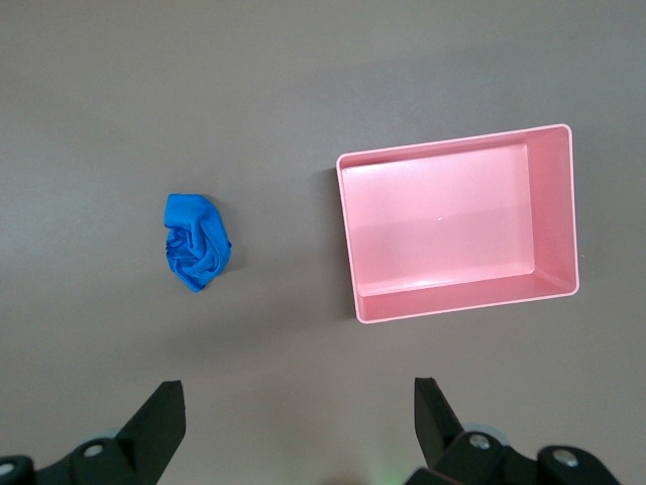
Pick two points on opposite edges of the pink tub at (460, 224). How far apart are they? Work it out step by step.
Real size ≈ 32.2 cm
Opposite edges: (347, 239), (573, 208)
Apparent size = √((573 - 347)² + (239 - 208)²) = 228 px
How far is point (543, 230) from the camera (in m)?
0.591
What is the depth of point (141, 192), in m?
0.613
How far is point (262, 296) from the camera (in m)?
0.636
